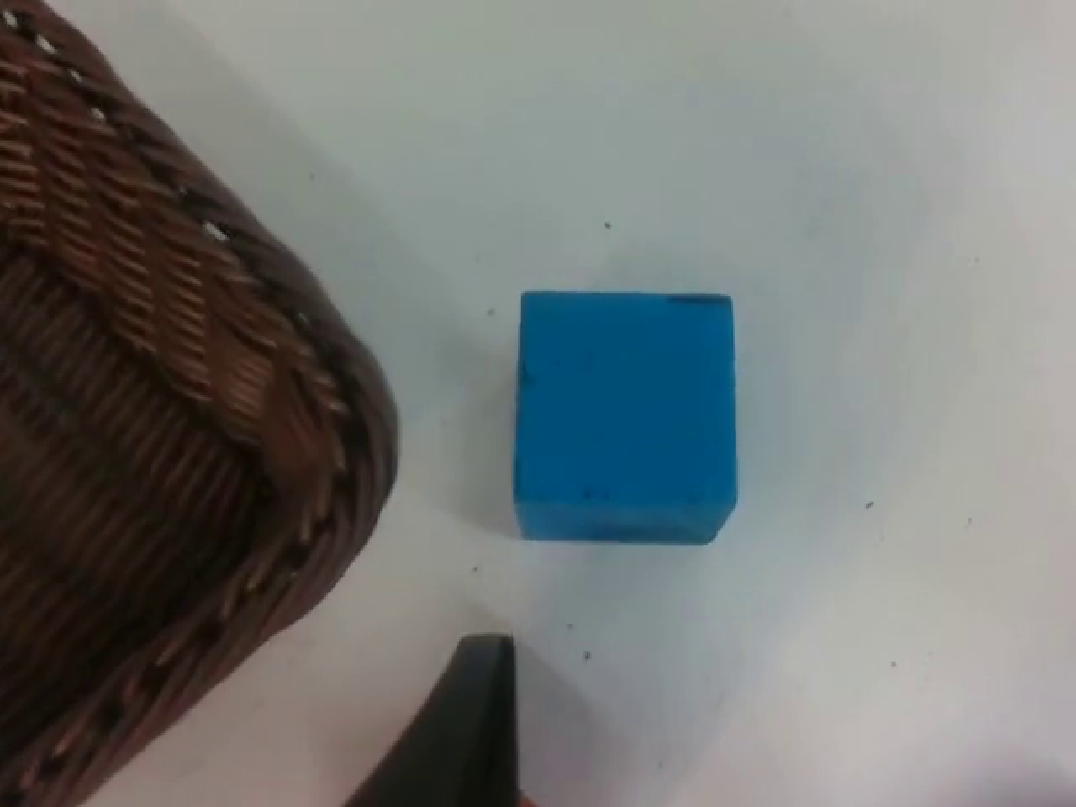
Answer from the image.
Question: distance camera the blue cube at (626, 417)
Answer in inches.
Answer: 8.8

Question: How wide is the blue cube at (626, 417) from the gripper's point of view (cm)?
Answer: 4.8

